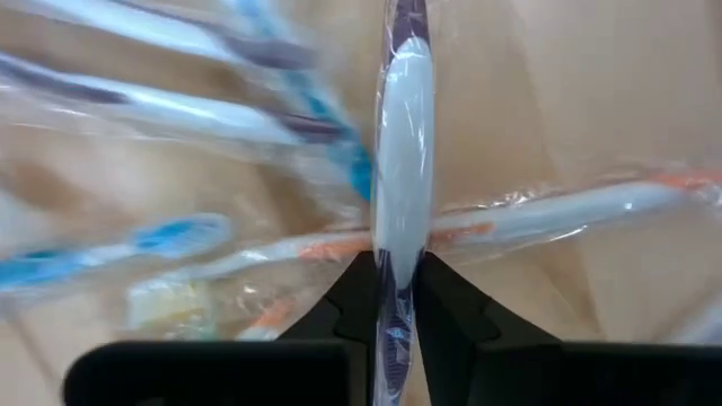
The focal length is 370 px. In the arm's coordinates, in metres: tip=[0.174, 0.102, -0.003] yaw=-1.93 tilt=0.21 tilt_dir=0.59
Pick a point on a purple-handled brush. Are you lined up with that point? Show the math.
Purple-handled brush: at (404, 134)
Going straight down, the gripper lands at: (399, 256)
Offset right in the picture ≈ 0.000 m
Offset up in the picture ≈ 0.039 m
Picture right, in the arm's axes = (cos(yaw), sin(yaw)) = (cos(-1.93), sin(-1.93)) = (-0.352, -0.936)
Picture up, in the arm's axes = (-sin(yaw), cos(yaw)) = (0.936, -0.352)
Move = offset right × picture right + offset up × picture up = 0.000 × (-0.352, -0.936) + 0.039 × (0.936, -0.352) = (0.037, -0.014) m
Goal = tip + move = (0.174, 0.102) + (0.037, -0.014) = (0.211, 0.088) m
Distance to move = √(0.037² + (-0.014)²) = 0.040 m
Lined up (within 0.02 m)? 0.040 ≥ 0.02, so no
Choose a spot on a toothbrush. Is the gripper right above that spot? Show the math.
Toothbrush: at (237, 122)
Going straight down, the gripper lands at: (399, 256)
Offset right in the picture ≈ -0.050 m
Offset up in the picture ≈ 0.041 m
Picture right, in the arm's axes = (cos(yaw), sin(yaw)) = (cos(-1.93), sin(-1.93)) = (-0.352, -0.936)
Picture up, in the arm's axes = (-sin(yaw), cos(yaw)) = (0.936, -0.352)
Move = offset right × picture right + offset up × picture up = -0.050 × (-0.352, -0.936) + 0.041 × (0.936, -0.352) = (0.056, 0.032) m
Goal = tip + move = (0.174, 0.102) + (0.056, 0.032) = (0.230, 0.134) m
Distance to move = √(0.056² + 0.032²) = 0.064 m
Lined up (within 0.02 m)? 0.064 ≥ 0.02, so no
